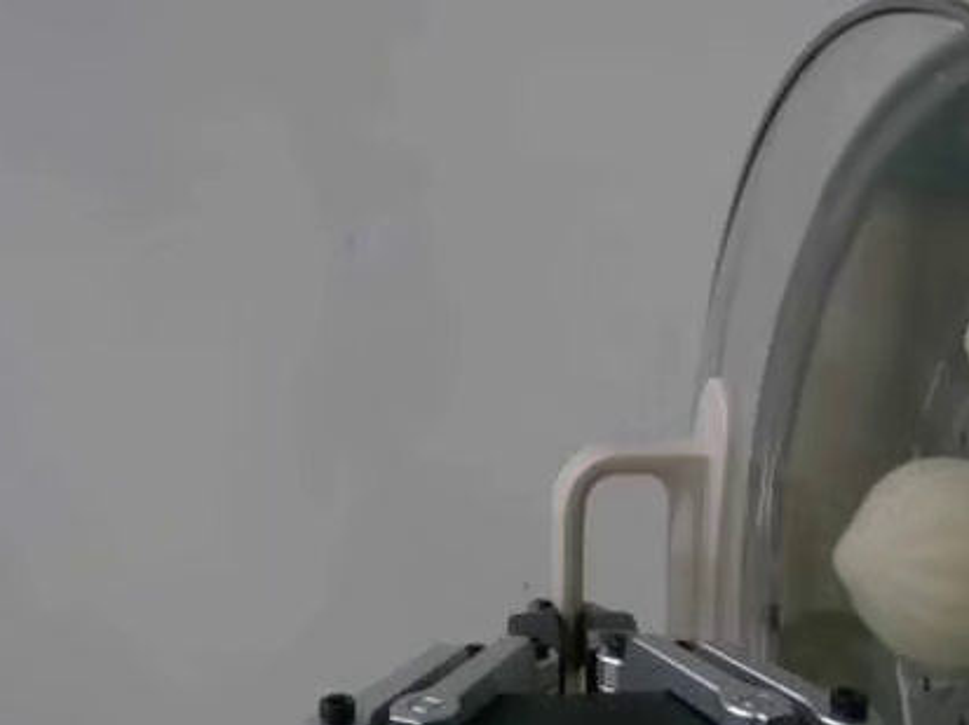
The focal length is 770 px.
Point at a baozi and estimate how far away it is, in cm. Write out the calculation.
Position in the image: (930, 559)
Edges: (929, 458), (929, 665)
Size in pixels = 665 - 458 = 207 px
Real size ~ 7.5 cm
Distance = focal length * real size / size in pixels = 770 * 7.5 / 207 = 27.9 cm
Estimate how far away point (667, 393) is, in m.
0.525
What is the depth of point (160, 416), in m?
0.540
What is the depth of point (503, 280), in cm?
52.3
